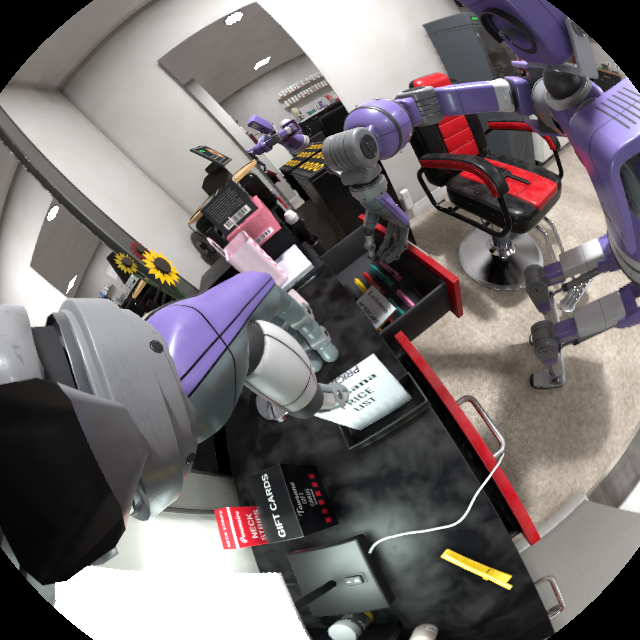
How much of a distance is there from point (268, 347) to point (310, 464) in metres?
0.31

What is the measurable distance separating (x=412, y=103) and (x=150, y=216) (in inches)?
39.47

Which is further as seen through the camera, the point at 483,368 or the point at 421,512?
the point at 483,368

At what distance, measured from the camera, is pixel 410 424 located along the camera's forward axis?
0.28 m

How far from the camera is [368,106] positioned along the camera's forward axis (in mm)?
268

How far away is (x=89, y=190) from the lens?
0.43m

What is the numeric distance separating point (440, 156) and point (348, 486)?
3.352ft

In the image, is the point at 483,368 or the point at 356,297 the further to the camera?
the point at 483,368

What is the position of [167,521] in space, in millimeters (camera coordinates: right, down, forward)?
(-242, 320, 220)

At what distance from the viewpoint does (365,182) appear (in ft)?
1.04

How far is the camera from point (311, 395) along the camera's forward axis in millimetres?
109

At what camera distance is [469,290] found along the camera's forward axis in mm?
1121

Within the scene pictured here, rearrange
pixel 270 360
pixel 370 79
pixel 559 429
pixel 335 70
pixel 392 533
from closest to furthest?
pixel 270 360
pixel 392 533
pixel 559 429
pixel 335 70
pixel 370 79

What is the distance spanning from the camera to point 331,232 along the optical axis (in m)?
1.56

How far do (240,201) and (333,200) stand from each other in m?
0.64

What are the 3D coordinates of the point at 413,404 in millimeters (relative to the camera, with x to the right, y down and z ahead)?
(125, 113, 286)

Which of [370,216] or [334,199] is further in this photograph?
[334,199]

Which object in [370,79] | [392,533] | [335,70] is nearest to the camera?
[392,533]

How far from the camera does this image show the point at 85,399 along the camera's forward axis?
1.2 cm

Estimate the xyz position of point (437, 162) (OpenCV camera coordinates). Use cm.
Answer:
(44.5, -59.7, 67.9)

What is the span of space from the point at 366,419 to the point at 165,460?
28.0 centimetres

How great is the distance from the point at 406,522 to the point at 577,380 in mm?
1091

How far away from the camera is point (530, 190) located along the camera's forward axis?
566mm
